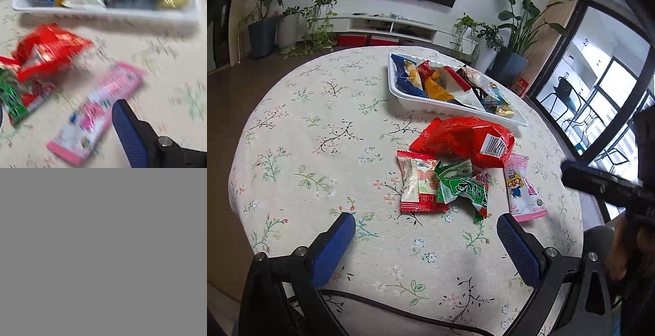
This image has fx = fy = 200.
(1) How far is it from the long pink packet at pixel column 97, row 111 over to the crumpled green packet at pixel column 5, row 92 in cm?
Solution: 10.0 cm
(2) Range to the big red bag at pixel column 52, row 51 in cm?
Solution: 17.9 cm
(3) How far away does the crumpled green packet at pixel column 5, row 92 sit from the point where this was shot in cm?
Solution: 19.0 cm
